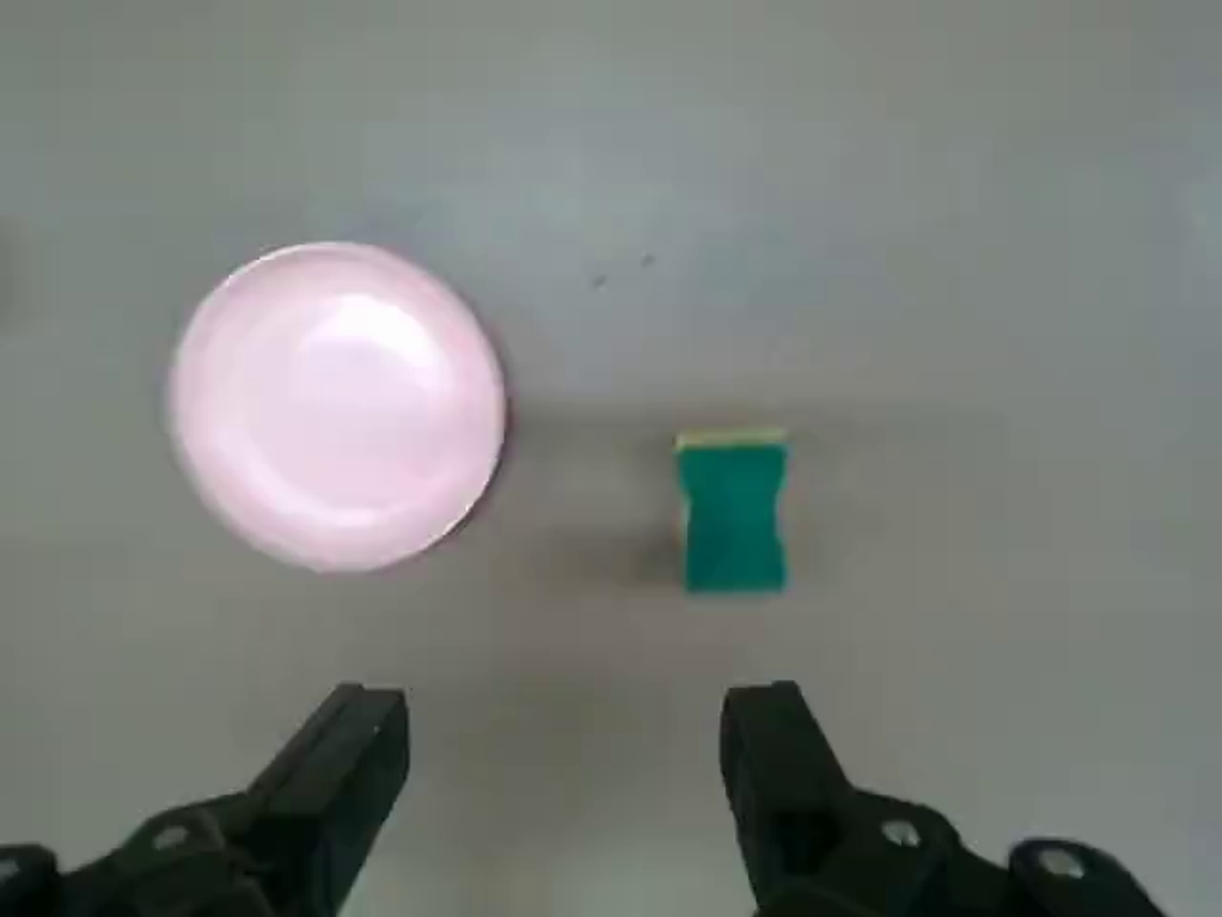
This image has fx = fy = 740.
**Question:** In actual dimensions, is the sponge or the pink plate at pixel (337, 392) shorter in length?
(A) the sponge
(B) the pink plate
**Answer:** (A)

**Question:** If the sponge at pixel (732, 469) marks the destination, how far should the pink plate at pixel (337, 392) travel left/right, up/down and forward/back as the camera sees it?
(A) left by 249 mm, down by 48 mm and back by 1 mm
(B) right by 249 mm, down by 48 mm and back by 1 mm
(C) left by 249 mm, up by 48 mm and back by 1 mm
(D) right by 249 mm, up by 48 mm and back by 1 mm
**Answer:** (B)

